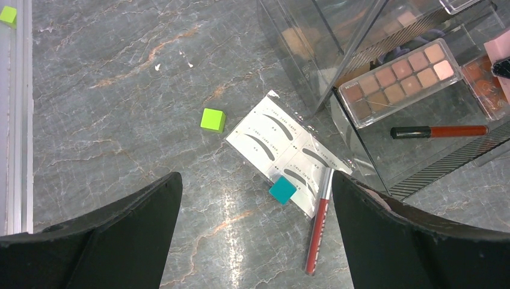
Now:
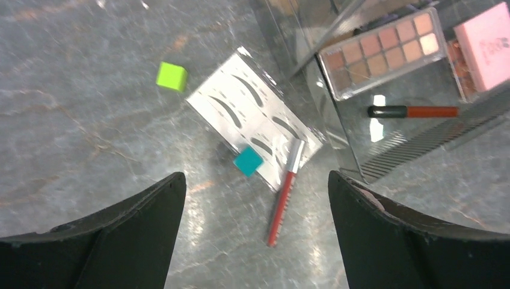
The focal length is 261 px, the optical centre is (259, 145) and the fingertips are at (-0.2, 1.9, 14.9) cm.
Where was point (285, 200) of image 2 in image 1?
[321, 227]
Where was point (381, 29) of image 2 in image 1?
[394, 62]
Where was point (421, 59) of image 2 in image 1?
[438, 84]
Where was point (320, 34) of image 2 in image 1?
[334, 73]
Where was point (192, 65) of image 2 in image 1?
[230, 109]
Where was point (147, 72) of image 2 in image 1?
[192, 118]
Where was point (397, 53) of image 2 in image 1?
[412, 81]
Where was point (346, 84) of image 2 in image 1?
[367, 113]
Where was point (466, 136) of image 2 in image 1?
[494, 153]
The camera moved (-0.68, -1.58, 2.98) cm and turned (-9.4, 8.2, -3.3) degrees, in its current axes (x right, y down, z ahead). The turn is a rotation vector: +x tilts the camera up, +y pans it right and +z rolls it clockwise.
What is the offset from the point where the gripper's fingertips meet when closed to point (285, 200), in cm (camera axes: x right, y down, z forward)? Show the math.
Same point in image 1: (321, 227)
Lens distortion: small
With the camera's turn undone = (321, 227) rotated by (9.4, -8.2, 3.3) degrees = (278, 183)
Shift in y = 183 - 200 = -17 px
Pixels from centre = 183 - 145 = 38 px
Depth = (focal length · move down - pixels from centre · move ahead) / shift = (261 · (-1.58) - 38 · 2.98) / (-17) = (-412.38 - 113.24) / (-17) = -525.62 / (-17) = 30.9 cm
Right of the camera = (x - centre x) · depth / focal length = (285 - 259) · 30.9 / 261 = 3.1 cm
Down from the camera = (y - centre y) · depth / focal length = (200 - 145) · 30.9 / 261 = 6.5 cm
Offset = (right, down, depth) - fingertips = (3.1, 6.5, 30.9) - (-0.2, 1.9, 14.9) = (3.3, 4.6, 16.0) cm
Between the fingers? no
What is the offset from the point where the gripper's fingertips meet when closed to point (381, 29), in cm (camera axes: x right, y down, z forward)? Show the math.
Same point in image 1: (394, 62)
Lens distortion: small
With the camera's turn undone = (394, 62) rotated by (9.4, -8.2, 3.3) degrees = (362, 26)
Shift in x = 362 - 381 = -19 px
Pixels from centre = 362 - 259 = 103 px
Depth = (focal length · move right - pixels from centre · move ahead) / shift = (261 · (-0.68) - 103 · 2.98) / (-19) = (-177.48 - 306.94) / (-19) = -484.42 / (-19) = 25.5 cm
Right of the camera ≈ 12.1 cm
Down from the camera ≈ -11.5 cm
Offset = (right, down, depth) - fingertips = (12.1, -11.5, 25.5) - (-0.2, 1.9, 14.9) = (12.3, -13.4, 10.6) cm
Between the fingers? no
